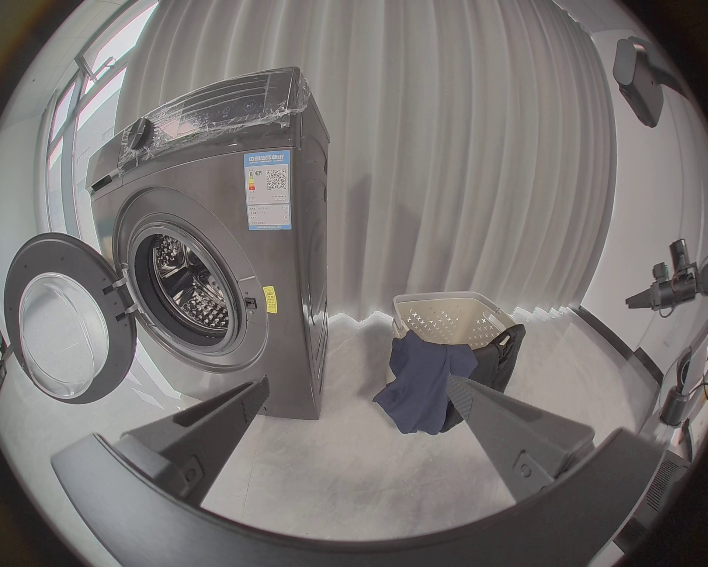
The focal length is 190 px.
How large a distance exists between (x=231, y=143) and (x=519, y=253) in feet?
4.524

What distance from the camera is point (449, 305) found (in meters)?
0.669

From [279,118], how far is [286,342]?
376mm

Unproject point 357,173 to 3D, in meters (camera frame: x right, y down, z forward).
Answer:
(0.013, -0.457, 0.737)

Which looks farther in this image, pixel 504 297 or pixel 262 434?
pixel 504 297

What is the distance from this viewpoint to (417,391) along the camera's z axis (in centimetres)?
40.7

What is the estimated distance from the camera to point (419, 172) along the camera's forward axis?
716 mm

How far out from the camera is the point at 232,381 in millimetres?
439

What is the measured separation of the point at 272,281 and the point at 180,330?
0.381 meters

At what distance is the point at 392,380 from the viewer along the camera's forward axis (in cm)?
59.8

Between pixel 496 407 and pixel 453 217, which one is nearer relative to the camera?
pixel 496 407

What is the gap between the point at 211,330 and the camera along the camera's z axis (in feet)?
1.481

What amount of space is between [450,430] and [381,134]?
1.109 meters

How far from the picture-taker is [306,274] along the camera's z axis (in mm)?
339

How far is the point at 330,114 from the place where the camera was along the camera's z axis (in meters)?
0.597

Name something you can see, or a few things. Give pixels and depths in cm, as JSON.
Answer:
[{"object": "drum", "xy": [189, 291], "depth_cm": 57.0}]

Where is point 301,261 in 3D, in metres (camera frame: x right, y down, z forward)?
(-0.085, -0.036, 0.304)

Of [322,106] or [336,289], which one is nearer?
[322,106]
